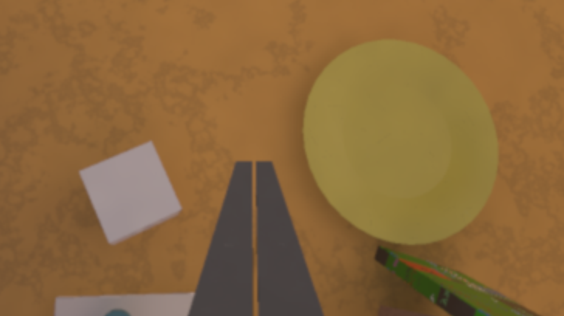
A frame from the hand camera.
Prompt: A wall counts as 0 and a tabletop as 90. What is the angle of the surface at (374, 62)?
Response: 76°

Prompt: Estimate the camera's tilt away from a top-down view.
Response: 18°

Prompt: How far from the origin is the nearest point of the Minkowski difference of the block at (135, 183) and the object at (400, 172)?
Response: 0.127 m

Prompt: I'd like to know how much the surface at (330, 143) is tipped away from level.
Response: 18°

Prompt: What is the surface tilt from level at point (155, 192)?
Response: 0°

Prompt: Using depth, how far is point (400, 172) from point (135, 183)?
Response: 0.260 m

